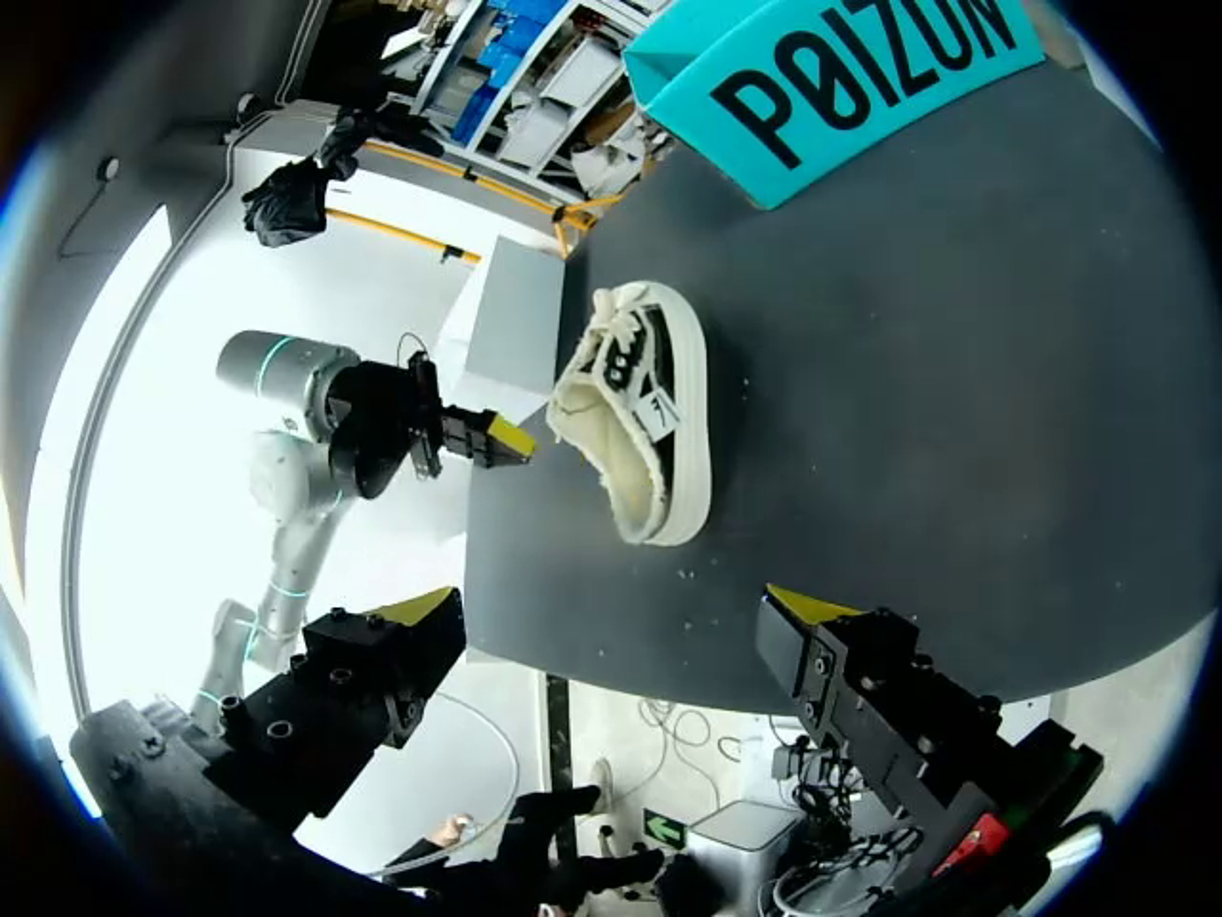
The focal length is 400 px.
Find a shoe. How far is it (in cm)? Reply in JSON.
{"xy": [631, 400], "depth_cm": 30.5}
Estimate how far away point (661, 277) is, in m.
0.430
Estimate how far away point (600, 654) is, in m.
0.379
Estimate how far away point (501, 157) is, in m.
1.808
